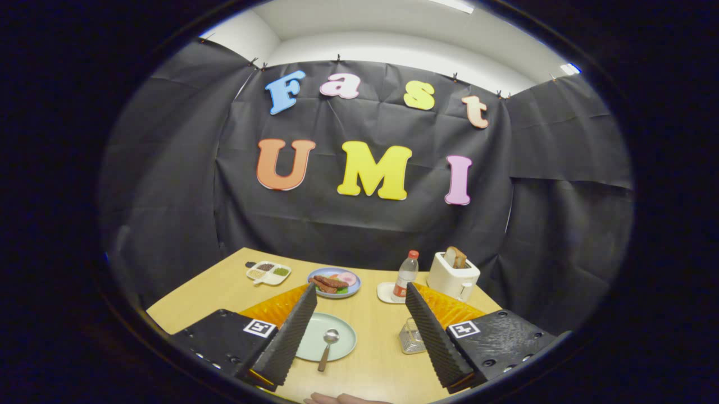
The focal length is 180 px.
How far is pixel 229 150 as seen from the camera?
2.783 feet

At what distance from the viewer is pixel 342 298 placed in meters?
0.543

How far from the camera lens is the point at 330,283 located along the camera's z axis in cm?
58.4

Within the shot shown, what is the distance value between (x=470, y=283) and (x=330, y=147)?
91.6 cm

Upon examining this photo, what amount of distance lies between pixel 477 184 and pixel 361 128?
0.726m

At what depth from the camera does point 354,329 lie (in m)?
0.389

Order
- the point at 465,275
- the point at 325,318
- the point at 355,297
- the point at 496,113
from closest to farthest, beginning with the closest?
the point at 325,318
the point at 465,275
the point at 355,297
the point at 496,113

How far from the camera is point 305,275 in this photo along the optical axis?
66.5cm

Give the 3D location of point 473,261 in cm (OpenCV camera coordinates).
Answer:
(65.3, 38.0, 89.9)

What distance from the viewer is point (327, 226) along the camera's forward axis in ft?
2.979

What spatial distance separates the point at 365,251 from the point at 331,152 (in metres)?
0.609

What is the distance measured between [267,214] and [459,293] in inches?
38.84

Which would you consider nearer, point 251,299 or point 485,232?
point 251,299

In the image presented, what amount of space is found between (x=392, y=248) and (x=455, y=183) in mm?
519

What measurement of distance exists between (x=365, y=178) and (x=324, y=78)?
79.7cm

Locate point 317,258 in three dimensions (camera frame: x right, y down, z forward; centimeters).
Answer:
(-25.4, 32.3, 91.7)

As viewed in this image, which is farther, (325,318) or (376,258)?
(376,258)

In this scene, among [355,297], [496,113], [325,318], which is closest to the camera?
[325,318]

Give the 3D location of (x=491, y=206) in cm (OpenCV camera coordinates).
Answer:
(73.2, 0.0, 86.2)

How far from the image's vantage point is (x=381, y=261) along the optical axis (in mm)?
920

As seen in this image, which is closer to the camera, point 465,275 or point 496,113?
point 465,275

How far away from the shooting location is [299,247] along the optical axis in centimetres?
91.2

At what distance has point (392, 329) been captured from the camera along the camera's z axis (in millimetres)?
395
